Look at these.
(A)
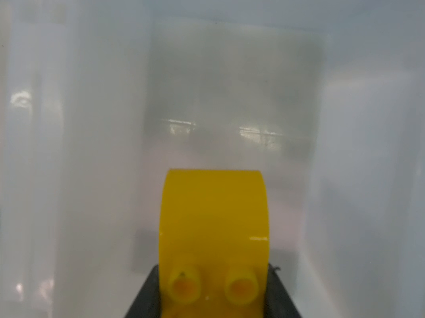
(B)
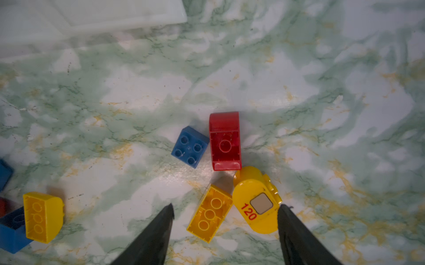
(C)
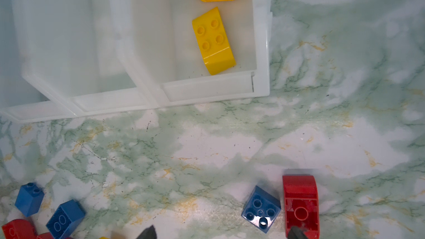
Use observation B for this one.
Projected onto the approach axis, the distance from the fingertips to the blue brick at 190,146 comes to 76 mm.
